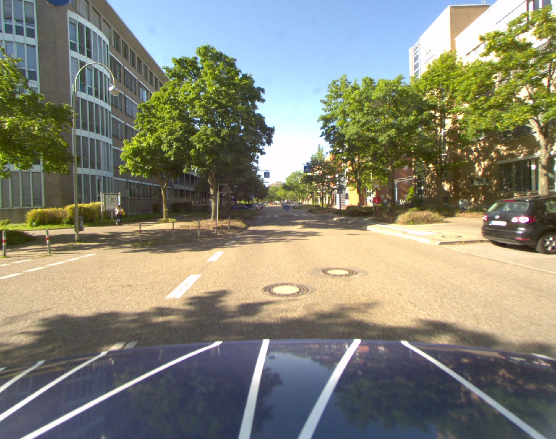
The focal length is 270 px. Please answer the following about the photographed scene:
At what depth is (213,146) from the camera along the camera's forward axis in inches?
593

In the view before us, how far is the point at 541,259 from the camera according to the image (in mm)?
7594

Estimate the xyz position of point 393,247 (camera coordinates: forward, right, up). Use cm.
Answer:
(1039, 431, -102)

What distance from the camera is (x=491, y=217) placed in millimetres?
8582

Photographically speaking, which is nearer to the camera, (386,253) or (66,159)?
(386,253)

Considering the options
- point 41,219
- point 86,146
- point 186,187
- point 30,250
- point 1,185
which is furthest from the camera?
point 186,187

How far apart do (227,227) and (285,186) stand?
195ft

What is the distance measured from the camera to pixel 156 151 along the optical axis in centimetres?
2020

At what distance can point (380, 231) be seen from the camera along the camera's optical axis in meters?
14.8

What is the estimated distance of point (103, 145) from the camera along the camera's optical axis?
26248 mm

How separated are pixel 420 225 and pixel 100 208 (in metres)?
23.2

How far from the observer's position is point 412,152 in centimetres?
2162

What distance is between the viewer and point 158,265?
7807mm

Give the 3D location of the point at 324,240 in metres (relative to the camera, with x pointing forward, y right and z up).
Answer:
(11.98, 2.00, -0.92)

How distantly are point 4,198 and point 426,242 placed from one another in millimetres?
29795

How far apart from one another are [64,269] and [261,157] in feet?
55.0

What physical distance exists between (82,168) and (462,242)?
94.6 feet

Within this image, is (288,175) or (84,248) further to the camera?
(288,175)

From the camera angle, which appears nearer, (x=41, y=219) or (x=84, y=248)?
(x=84, y=248)

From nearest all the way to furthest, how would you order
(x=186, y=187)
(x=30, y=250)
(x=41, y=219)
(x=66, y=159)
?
(x=30, y=250)
(x=66, y=159)
(x=41, y=219)
(x=186, y=187)

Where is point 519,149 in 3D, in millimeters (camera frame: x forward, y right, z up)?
(20226, 17570, 5125)

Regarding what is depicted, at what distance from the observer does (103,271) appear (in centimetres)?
717

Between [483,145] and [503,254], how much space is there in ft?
65.6
